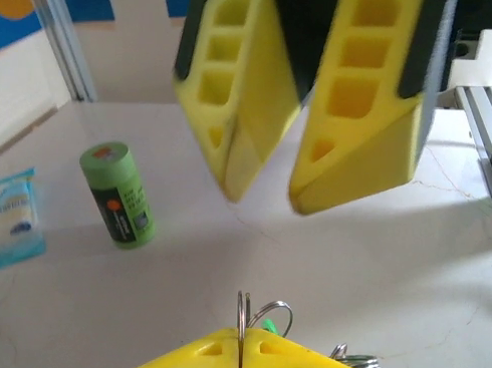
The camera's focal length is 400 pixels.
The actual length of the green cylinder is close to 4.5 in.
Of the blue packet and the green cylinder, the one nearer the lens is the green cylinder.
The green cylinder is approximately 1.9 in in width.
